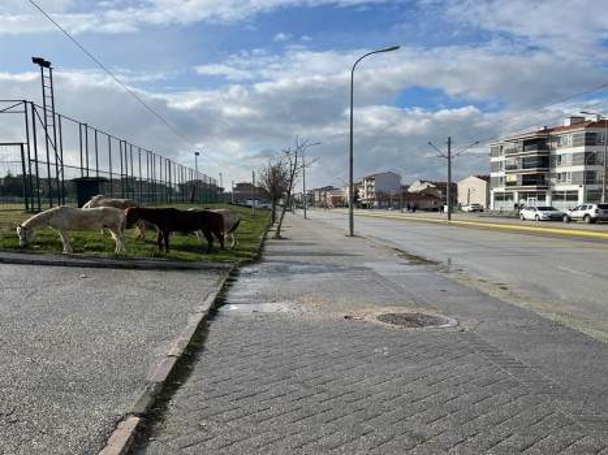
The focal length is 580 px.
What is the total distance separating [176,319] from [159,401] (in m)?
3.26

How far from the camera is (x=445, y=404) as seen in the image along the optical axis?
15.4 ft

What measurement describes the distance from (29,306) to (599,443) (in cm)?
712

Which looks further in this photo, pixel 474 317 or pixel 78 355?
pixel 474 317

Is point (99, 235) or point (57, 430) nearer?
point (57, 430)

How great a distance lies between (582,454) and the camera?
152 inches

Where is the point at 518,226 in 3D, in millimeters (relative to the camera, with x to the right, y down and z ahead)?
(13531, -38, 37589)

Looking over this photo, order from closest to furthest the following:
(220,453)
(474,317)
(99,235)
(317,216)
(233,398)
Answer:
(220,453) → (233,398) → (474,317) → (99,235) → (317,216)

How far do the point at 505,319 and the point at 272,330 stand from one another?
340 centimetres

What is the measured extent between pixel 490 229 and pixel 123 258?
26.6 metres

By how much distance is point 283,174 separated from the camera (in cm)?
4557

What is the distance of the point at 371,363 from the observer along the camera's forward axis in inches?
230

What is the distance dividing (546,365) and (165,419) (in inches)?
150

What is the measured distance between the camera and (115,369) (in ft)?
17.3

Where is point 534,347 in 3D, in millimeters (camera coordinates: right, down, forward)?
(2572, 1348, 6670)

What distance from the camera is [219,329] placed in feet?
24.0

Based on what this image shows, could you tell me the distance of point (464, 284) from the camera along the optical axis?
12.2 m

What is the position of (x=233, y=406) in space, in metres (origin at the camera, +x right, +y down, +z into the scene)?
(-0.55, 1.39, 4.50)

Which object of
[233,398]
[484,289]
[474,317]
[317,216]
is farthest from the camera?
[317,216]

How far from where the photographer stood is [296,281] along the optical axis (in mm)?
12143

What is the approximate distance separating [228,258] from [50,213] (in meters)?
4.74

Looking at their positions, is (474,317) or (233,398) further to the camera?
(474,317)

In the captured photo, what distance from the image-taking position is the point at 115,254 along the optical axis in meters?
14.3
